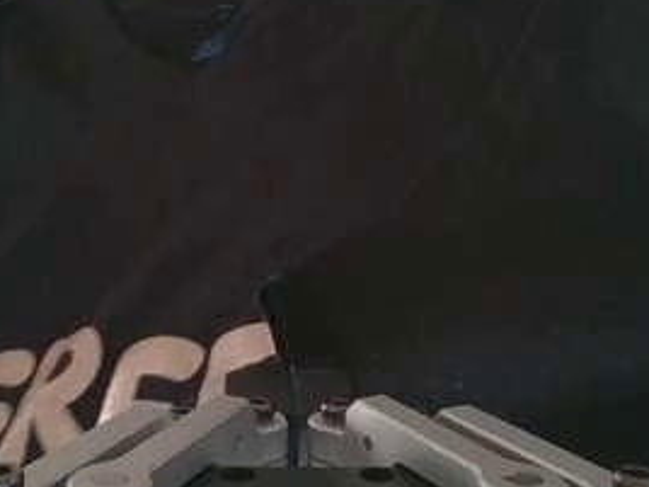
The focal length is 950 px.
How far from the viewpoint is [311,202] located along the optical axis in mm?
294

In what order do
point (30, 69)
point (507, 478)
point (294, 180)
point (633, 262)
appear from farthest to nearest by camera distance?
1. point (30, 69)
2. point (294, 180)
3. point (633, 262)
4. point (507, 478)

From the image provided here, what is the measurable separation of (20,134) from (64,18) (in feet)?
0.213

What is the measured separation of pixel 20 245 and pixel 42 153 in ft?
0.145

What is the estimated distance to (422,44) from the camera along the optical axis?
0.312m

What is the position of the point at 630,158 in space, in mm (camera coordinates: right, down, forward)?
(74, -21, 237)

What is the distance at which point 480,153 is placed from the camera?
26.3 cm

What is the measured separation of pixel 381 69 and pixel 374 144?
0.033m

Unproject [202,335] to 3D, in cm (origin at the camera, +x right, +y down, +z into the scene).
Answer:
(-3.7, 2.7, 28.6)

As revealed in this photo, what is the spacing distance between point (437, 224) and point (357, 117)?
2.62 inches

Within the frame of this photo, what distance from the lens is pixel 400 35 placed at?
12.55 inches

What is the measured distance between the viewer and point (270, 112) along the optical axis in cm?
33.4

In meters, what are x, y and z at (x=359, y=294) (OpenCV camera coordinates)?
(0.009, 0.013, 0.256)

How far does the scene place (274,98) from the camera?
0.338 meters

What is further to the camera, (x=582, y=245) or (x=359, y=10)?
(x=359, y=10)

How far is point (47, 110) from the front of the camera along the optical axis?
394 millimetres

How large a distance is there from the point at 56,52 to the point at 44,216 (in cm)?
9.1

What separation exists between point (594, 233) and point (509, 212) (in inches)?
0.90

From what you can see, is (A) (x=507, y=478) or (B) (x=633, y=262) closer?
(A) (x=507, y=478)

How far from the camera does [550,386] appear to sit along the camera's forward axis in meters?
0.214

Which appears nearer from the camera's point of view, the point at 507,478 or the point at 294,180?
the point at 507,478

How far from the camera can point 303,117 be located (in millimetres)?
322

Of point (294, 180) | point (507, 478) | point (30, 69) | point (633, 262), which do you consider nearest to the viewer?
point (507, 478)
